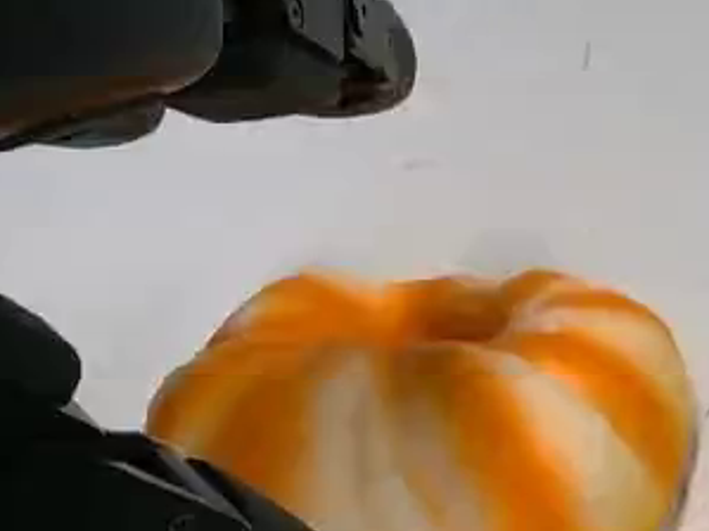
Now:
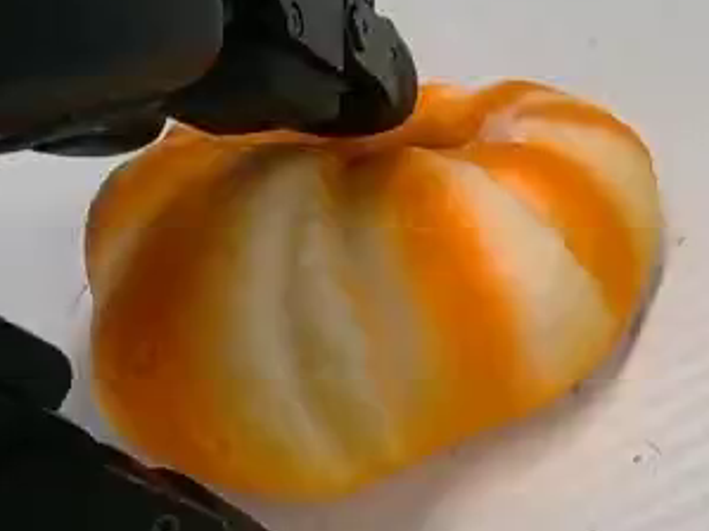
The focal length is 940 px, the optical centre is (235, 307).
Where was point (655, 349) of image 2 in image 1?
[703, 519]
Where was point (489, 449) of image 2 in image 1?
out of view
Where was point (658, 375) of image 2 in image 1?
out of view
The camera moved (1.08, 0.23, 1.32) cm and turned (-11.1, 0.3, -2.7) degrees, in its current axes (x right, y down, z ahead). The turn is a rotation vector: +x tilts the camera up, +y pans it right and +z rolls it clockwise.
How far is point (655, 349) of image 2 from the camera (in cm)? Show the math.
Same point in image 1: (703, 519)
Lens distortion: small
With the camera's turn undone = (703, 519) rotated by (11.1, -0.3, 2.7) degrees = (679, 354)
Disparity in x = 679 − 655 = 24 px
Pixels from centre = 679 − 235 = 444 px
Depth = (focal length × move right − pixels from centre × move ahead) / disparity = (940 × 1.08 − 444 × 1.32) / 24 = (1015.2 − 586.08) / 24 = 429.12 / 24 = 17.9 cm
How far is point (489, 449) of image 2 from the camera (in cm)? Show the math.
Same point in image 1: out of view, so can't triangulate
Depth by eye ≈ 17.2 cm
